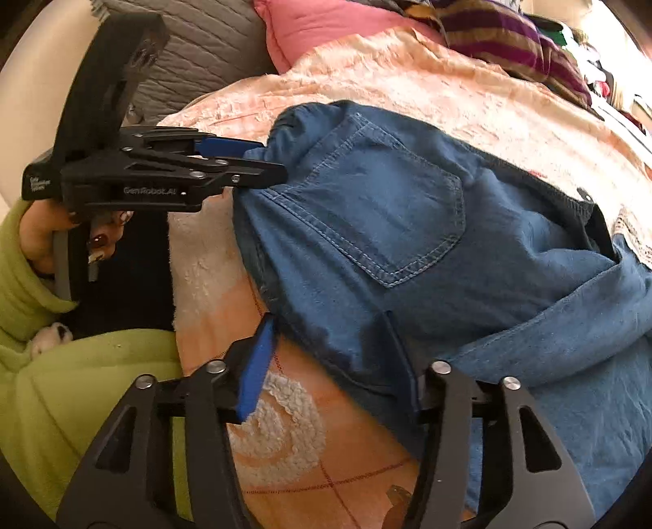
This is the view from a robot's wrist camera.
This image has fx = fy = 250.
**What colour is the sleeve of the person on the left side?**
The sleeve is lime green.

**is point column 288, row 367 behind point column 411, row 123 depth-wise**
no

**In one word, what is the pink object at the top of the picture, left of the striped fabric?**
Pillow

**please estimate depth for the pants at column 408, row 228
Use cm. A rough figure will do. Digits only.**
13

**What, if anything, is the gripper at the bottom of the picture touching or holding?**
blue denim clothing

